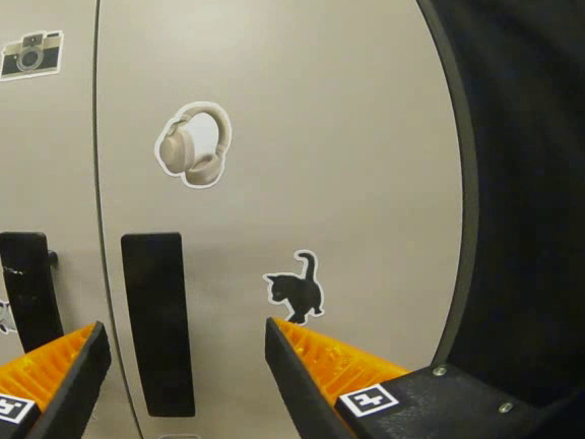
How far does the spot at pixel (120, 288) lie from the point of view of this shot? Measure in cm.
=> 18
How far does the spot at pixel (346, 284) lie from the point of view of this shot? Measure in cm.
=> 22
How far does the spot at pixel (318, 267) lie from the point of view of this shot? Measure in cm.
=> 21
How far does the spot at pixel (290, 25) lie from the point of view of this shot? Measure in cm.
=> 19
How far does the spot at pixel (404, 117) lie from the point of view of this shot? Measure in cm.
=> 22
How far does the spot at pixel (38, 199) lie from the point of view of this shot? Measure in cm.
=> 16
